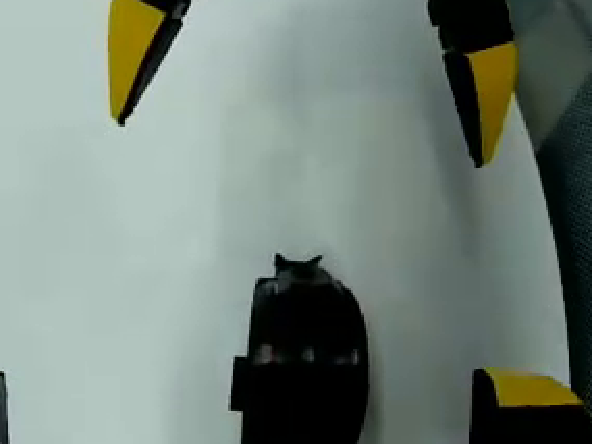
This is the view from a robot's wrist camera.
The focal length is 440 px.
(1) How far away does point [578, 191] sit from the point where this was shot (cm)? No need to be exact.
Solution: About 28 centimeters
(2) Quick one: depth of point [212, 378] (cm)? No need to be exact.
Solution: About 22 centimeters
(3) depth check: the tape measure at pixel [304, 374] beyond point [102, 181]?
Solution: No
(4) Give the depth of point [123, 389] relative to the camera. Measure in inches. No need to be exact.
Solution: About 8 inches
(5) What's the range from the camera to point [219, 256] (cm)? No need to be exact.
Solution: About 24 centimeters
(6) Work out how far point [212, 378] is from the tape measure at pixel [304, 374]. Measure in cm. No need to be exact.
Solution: About 9 centimeters
